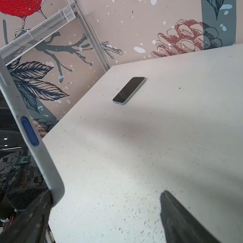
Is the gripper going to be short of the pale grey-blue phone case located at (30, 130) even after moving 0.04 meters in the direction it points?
No
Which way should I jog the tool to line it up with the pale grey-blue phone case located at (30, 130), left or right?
left
